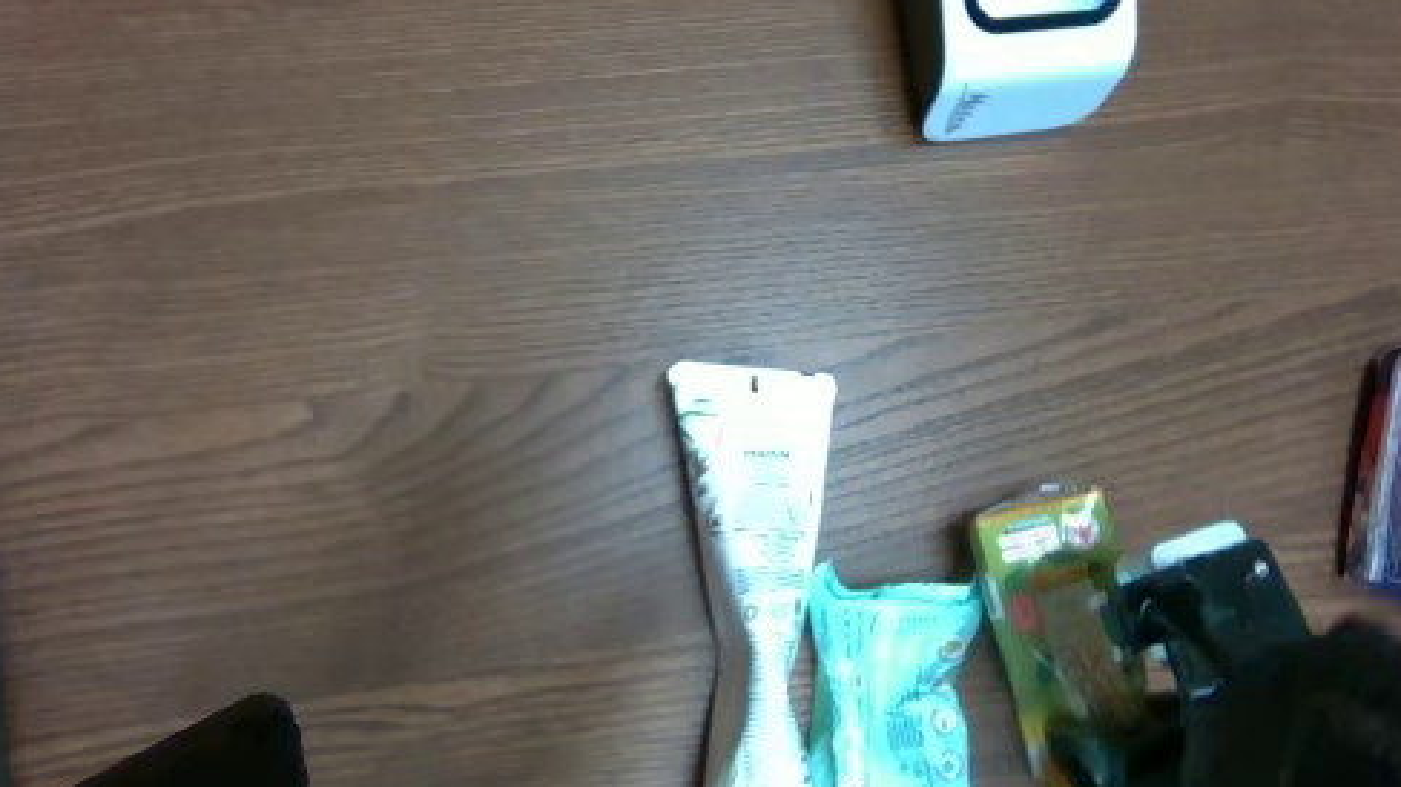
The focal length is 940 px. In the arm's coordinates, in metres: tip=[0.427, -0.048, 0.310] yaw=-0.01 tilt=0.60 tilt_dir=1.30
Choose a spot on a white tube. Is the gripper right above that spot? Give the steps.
White tube: at (750, 412)
Where the gripper would land: (645, 580)
Error right in the picture ≈ 0.040 m
Error up in the picture ≈ 0.071 m
Picture right, in the arm's axes = (cos(yaw), sin(yaw)) = (cos(-0.01), sin(-0.01)) = (1.000, -0.010)
Picture up, in the arm's axes = (-sin(yaw), cos(yaw)) = (0.010, 1.000)
Move = error right * picture right + error up * picture up = 0.040 * (1.000, -0.010) + 0.071 * (0.010, 1.000) = (0.041, 0.071) m
Target = tip + move = (0.427, -0.048) + (0.041, 0.071) = (0.468, 0.023) m
Distance to move = sqrt(0.041^2 + 0.071^2) = 0.082 m
Lined up (within 0.02 m)? 0.082 >= 0.02, so no
